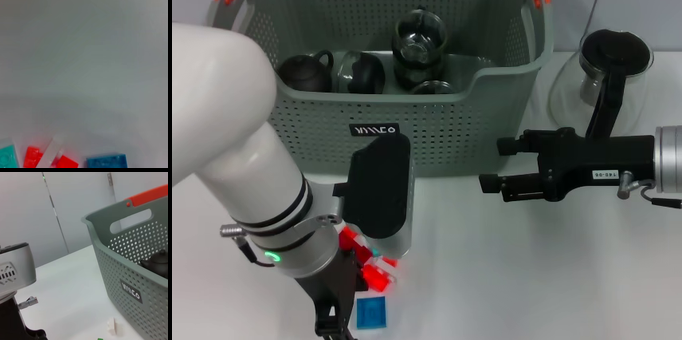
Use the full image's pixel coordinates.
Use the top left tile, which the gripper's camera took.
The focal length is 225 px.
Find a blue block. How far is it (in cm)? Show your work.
Pixel: (107, 162)
Edge pixels: (86, 161), (126, 161)
Apparent span = 126 - 86 = 40 px
Physical span ≈ 3.3 cm
Distance from the camera = focal length · physical span / apparent span = 225 · 3.3 / 40 = 18.6 cm
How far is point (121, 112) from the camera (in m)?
0.202
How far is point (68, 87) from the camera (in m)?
0.204
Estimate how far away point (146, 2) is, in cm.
22.6
